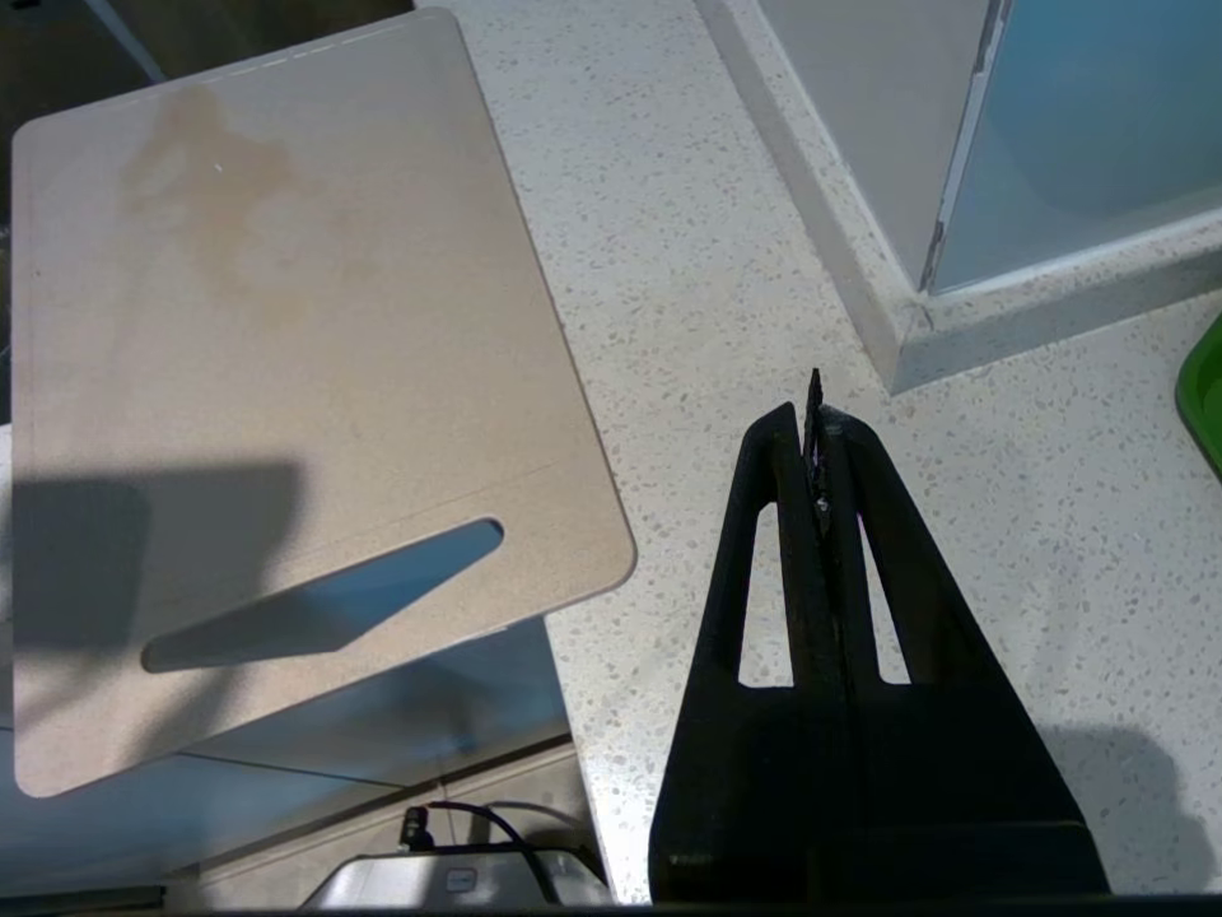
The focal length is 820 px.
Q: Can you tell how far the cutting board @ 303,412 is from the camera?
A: It's roughly 37 cm from the lens.
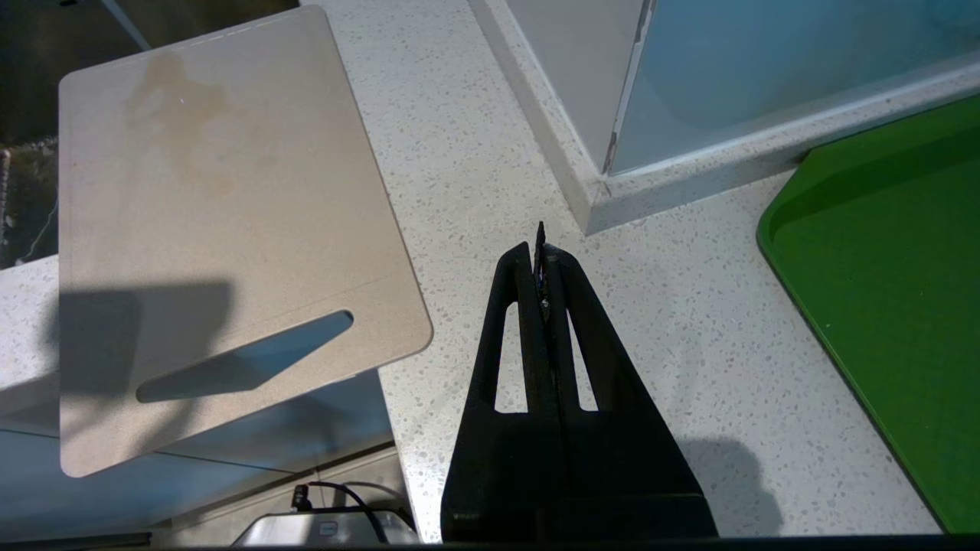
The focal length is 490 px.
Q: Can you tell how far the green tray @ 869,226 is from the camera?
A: It's roughly 36 cm from the lens.
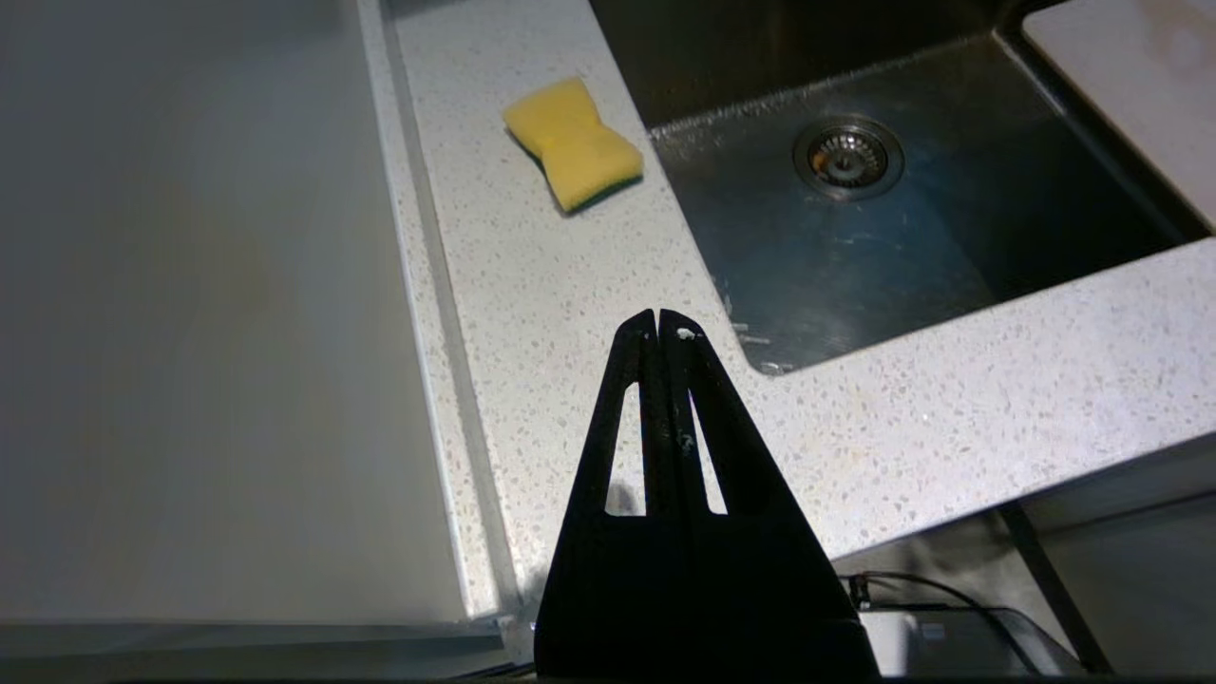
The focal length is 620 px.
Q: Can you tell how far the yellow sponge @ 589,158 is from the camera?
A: It's roughly 39 cm from the lens.
